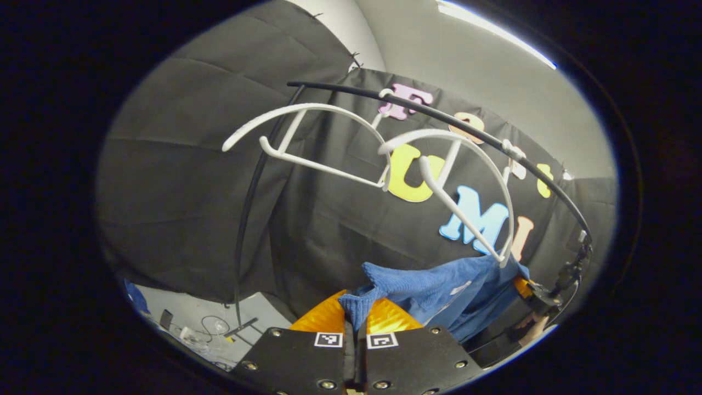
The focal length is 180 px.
Does this frame include the rail?
=> yep
